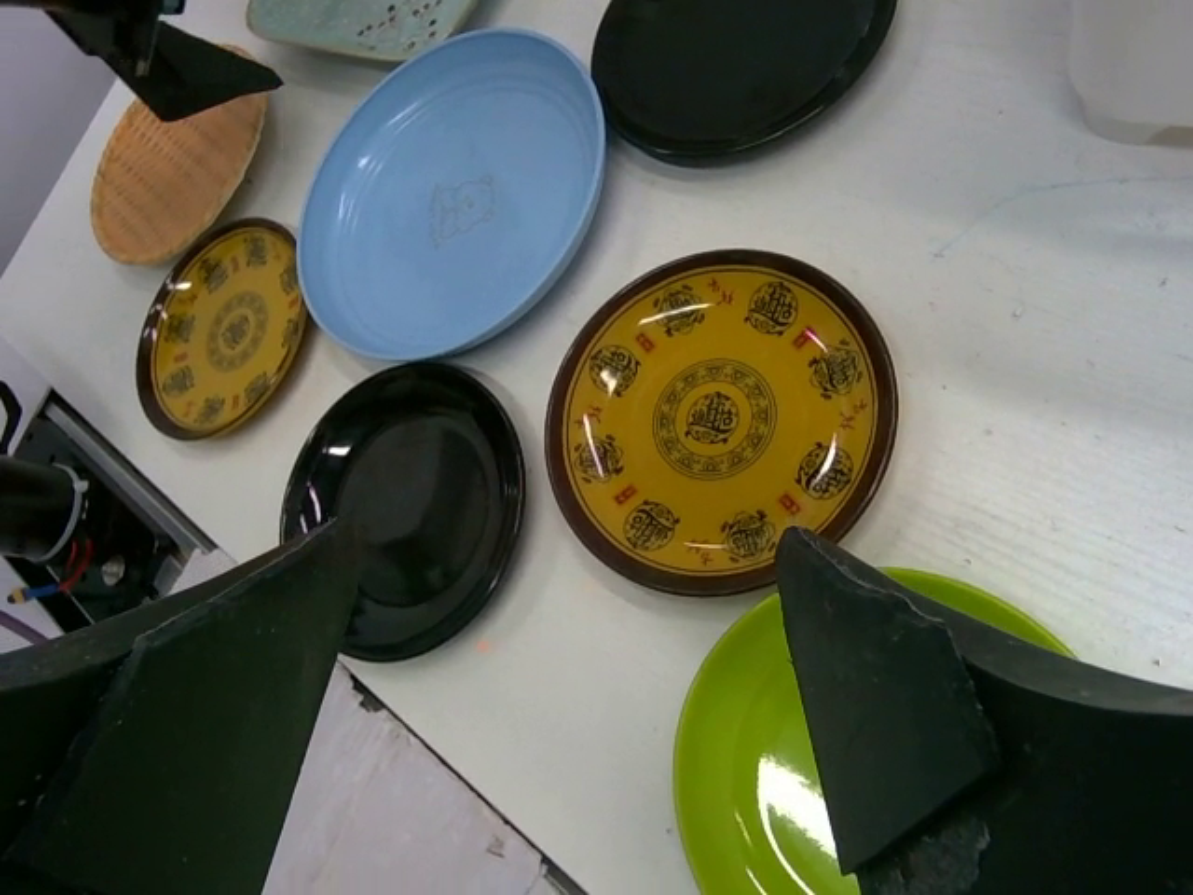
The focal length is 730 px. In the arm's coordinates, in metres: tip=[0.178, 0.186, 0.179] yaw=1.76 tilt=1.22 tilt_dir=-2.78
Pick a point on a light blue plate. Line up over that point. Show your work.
Light blue plate: pixel (453, 196)
Going straight down, the gripper lands at: (747, 607)
Error right in the image: about -0.160 m
Error up in the image: about 0.237 m
Image right, in the arm's axes = (cos(yaw), sin(yaw)) = (cos(1.76), sin(1.76)) = (-0.188, 0.982)
Image up, in the arm's axes = (-sin(yaw), cos(yaw)) = (-0.982, -0.188)
Move = error right * image right + error up * image up = -0.160 * (-0.188, 0.982) + 0.237 * (-0.982, -0.188) = (-0.203, -0.202) m
New position = tip + move = (0.178, 0.186) + (-0.203, -0.202) = (-0.025, -0.016) m
Length of the move = sqrt((-0.203)^2 + (-0.202)^2) = 0.286 m
Lined up already (within 0.02 m)? 0.286 >= 0.02, so no
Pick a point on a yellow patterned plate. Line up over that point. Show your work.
Yellow patterned plate: pixel (722, 414)
Going straight down, the gripper lands at: (747, 607)
Error right in the image: about -0.010 m
Error up in the image: about 0.083 m
Image right, in the arm's axes = (cos(yaw), sin(yaw)) = (cos(1.76), sin(1.76)) = (-0.188, 0.982)
Image up, in the arm's axes = (-sin(yaw), cos(yaw)) = (-0.982, -0.188)
Move = error right * image right + error up * image up = -0.010 * (-0.188, 0.982) + 0.083 * (-0.982, -0.188) = (-0.080, -0.025) m
New position = tip + move = (0.178, 0.186) + (-0.080, -0.025) = (0.098, 0.161) m
Length of the move = sqrt((-0.080)^2 + (-0.025)^2) = 0.084 m
Lined up already (within 0.02 m)? 0.084 >= 0.02, so no
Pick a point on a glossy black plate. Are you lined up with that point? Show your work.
Glossy black plate: pixel (412, 457)
Going straight down, the gripper lands at: (747, 607)
Error right in the image: about -0.174 m
Error up in the image: about 0.083 m
Image right, in the arm's axes = (cos(yaw), sin(yaw)) = (cos(1.76), sin(1.76)) = (-0.188, 0.982)
Image up, in the arm's axes = (-sin(yaw), cos(yaw)) = (-0.982, -0.188)
Move = error right * image right + error up * image up = -0.174 * (-0.188, 0.982) + 0.083 * (-0.982, -0.188) = (-0.049, -0.186) m
New position = tip + move = (0.178, 0.186) + (-0.049, -0.186) = (0.129, 0.000) m
Length of the move = sqrt((-0.049)^2 + (-0.186)^2) = 0.192 m
Lined up (within 0.02 m)? 0.192 >= 0.02, so no
